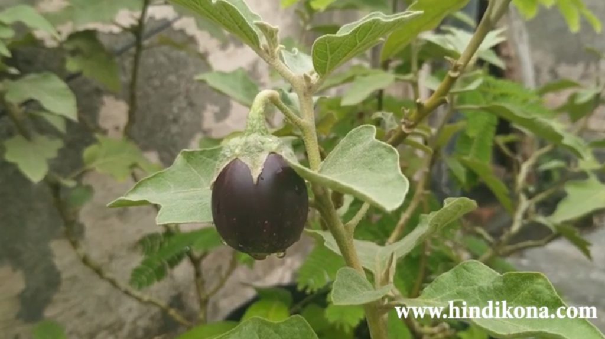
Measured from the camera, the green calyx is 19 in away.
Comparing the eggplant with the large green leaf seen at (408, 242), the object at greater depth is the large green leaf.
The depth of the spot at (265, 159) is 19 in.
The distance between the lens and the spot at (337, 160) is 19 in.
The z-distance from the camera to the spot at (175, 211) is 20 in.
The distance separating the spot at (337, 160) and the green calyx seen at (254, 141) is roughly 2 in.
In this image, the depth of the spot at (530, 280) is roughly 20 in.
